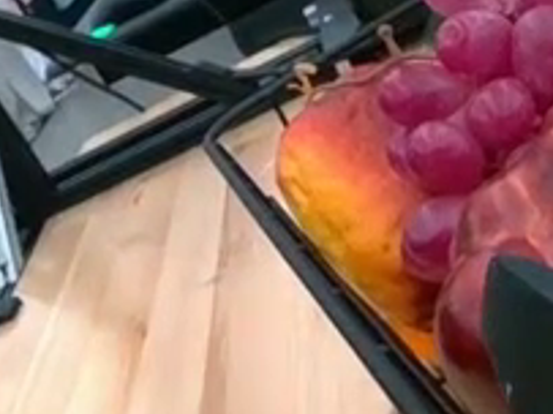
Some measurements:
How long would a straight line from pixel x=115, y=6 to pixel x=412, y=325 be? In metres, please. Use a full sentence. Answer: A string stretched from pixel x=115, y=6 to pixel x=412, y=325 would measure 0.922 m.
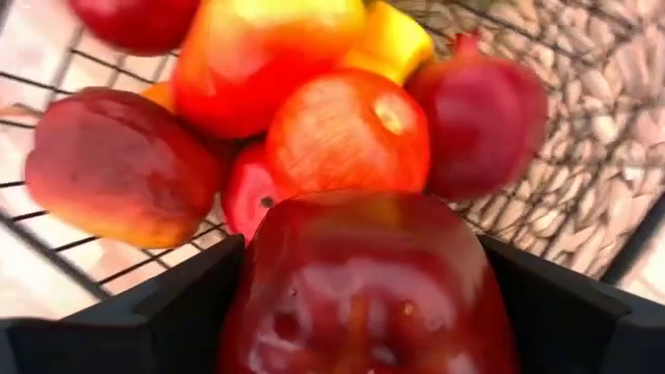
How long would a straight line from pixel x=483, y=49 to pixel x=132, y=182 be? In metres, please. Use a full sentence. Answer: A string stretched from pixel x=483, y=49 to pixel x=132, y=182 would measure 0.233 m.
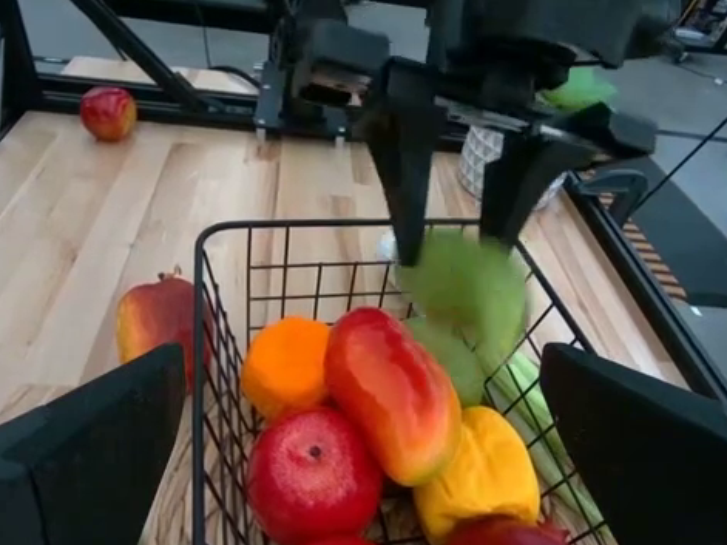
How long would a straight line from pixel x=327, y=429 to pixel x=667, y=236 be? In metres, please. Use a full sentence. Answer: A string stretched from pixel x=327, y=429 to pixel x=667, y=236 would measure 2.529 m.
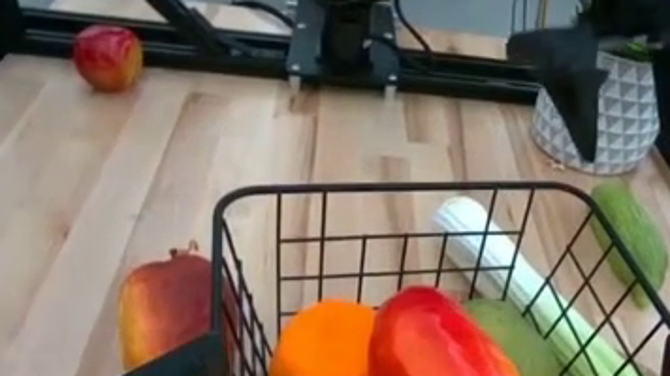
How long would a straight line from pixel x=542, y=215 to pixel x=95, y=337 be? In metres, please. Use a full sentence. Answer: A string stretched from pixel x=542, y=215 to pixel x=95, y=337 would measure 0.389 m.
